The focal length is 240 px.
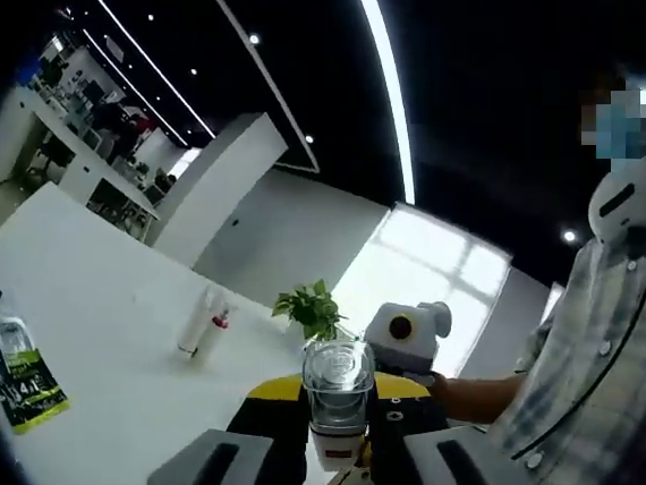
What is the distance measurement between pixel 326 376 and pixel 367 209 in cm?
320.9

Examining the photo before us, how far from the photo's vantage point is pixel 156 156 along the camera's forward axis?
16.800 feet

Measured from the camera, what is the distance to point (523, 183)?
65.60 inches

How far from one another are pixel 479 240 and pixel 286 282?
2.53m

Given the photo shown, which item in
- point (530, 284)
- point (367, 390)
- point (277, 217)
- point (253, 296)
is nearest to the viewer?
point (367, 390)

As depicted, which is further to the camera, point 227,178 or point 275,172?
point 275,172

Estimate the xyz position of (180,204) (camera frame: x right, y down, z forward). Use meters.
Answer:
(-1.624, -0.467, 2.372)

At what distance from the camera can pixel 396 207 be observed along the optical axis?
308.5 centimetres

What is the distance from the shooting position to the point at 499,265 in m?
2.31

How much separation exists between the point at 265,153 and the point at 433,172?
6.890 feet

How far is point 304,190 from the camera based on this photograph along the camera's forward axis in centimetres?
368.9

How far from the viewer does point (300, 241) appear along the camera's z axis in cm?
323.2

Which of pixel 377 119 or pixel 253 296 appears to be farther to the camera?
pixel 253 296

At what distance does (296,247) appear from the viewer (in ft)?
10.52

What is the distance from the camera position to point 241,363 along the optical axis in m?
0.60

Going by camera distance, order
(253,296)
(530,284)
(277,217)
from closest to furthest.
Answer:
1. (530,284)
2. (253,296)
3. (277,217)

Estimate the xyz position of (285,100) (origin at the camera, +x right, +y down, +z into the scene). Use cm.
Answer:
(-47.2, -172.6, 250.3)

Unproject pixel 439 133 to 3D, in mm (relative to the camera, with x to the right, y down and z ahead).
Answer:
(1099, -1090, 1955)

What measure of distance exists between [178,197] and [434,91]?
2898 millimetres

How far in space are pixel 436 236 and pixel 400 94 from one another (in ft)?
6.06

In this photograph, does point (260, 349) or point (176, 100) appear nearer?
point (260, 349)

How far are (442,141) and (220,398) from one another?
8.242 feet

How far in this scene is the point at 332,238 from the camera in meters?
3.12
